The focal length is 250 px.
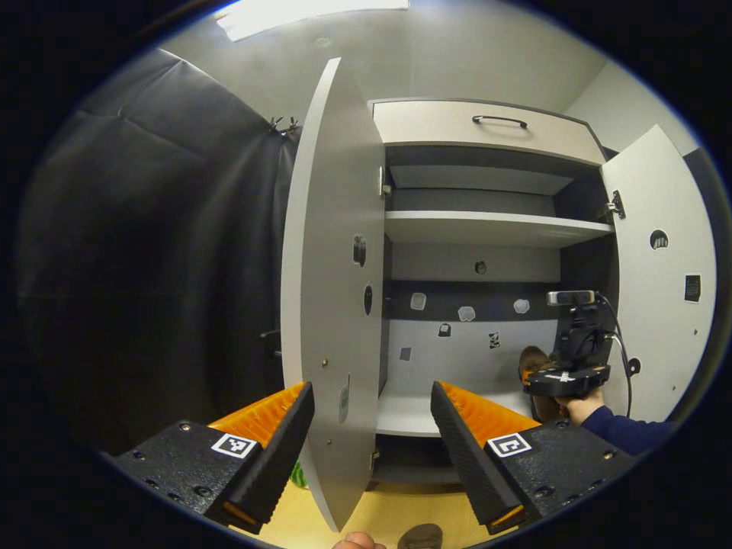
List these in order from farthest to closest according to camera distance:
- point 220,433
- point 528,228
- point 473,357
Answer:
point 473,357 > point 528,228 > point 220,433

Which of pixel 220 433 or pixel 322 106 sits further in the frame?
pixel 322 106

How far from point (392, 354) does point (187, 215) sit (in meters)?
0.782

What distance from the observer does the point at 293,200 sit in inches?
6.60

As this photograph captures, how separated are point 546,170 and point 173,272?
41.85 inches

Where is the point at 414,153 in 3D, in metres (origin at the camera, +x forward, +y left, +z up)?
(0.501, -0.111, 0.323)

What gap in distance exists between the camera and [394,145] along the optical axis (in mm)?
466

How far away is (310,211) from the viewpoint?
0.172 m

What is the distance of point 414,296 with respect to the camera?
672 millimetres

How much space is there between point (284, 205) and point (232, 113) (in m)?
0.504

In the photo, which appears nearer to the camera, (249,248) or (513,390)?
(513,390)

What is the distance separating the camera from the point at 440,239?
589mm

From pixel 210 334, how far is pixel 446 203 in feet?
2.867

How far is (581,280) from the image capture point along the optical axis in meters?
0.453

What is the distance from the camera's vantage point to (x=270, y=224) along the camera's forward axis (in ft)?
2.912

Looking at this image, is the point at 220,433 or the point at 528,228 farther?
the point at 528,228

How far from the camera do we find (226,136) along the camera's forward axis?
636 millimetres

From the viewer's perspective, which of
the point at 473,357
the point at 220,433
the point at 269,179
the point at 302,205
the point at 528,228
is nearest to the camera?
the point at 220,433

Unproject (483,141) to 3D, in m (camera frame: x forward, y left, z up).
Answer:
(0.405, -0.249, 0.325)

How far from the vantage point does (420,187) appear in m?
0.692

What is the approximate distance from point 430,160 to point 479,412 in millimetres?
594

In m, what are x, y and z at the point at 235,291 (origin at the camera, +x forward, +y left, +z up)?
(0.769, 0.460, -0.067)

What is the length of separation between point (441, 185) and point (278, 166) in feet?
2.324
